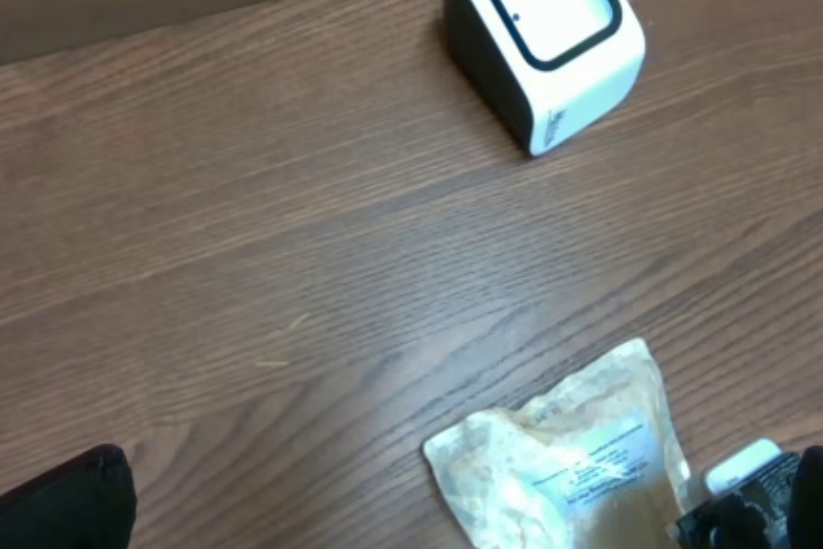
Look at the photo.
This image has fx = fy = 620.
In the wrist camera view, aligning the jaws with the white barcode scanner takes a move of 0.05 meters to the right and 0.03 meters up.
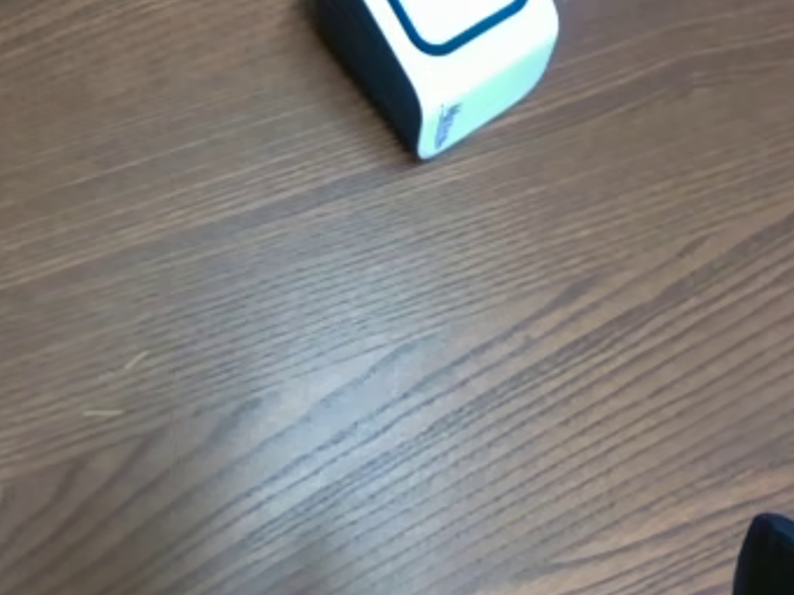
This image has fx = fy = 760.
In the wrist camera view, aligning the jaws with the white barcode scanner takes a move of 0.05 meters to the right and 0.03 meters up.
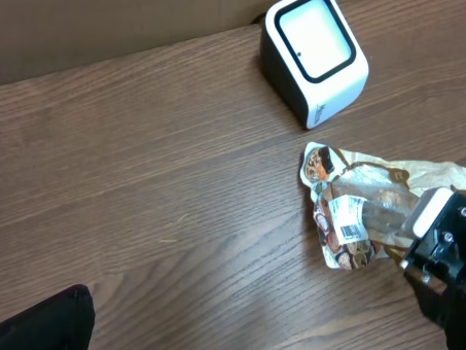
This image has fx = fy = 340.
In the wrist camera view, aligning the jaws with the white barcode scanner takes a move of 0.05 meters to the right and 0.03 meters up.
